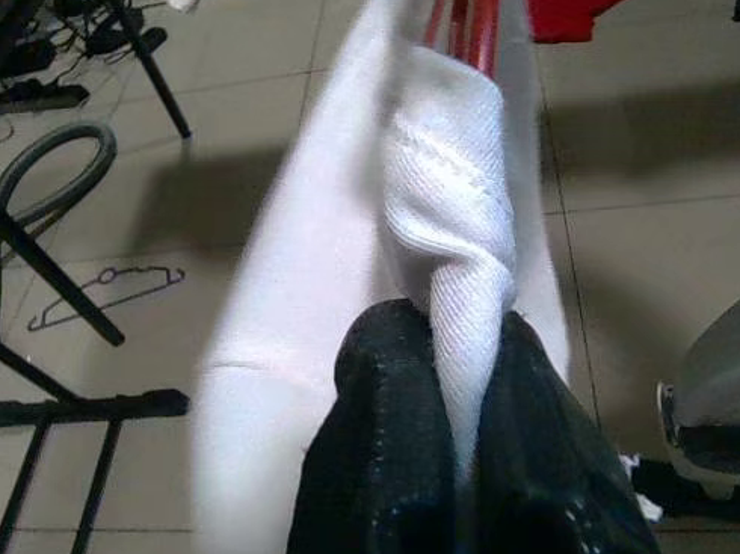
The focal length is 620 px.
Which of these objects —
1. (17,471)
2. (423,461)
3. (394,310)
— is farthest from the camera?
(17,471)

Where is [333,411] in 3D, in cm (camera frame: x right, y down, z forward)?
(-0.4, 1.6, 7.1)

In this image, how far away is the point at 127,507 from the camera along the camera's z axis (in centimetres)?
93.8

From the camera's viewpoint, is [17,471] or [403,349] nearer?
[403,349]

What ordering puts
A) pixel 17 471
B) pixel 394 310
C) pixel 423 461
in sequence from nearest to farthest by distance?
pixel 423 461
pixel 394 310
pixel 17 471

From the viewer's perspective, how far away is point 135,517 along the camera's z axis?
3.045 ft

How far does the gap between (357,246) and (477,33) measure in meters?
0.057

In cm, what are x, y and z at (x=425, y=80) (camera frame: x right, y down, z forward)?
(0.7, -2.6, 8.0)

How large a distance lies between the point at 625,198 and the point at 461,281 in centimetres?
108.4

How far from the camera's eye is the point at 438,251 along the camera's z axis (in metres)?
0.072

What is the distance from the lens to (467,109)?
0.076 metres

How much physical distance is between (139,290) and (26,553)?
1.573 ft

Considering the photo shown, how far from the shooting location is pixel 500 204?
7.4 centimetres

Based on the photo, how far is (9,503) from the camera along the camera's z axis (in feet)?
3.226

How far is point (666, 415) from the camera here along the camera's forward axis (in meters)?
0.554

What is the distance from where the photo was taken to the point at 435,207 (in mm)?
72

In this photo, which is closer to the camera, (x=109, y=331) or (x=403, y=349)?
(x=403, y=349)

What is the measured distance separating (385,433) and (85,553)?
1035 mm

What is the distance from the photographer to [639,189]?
41.57 inches

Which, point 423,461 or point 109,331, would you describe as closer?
point 423,461

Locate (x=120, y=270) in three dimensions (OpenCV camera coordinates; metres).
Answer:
(-0.502, -0.011, 1.237)

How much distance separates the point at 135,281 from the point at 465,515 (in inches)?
48.86
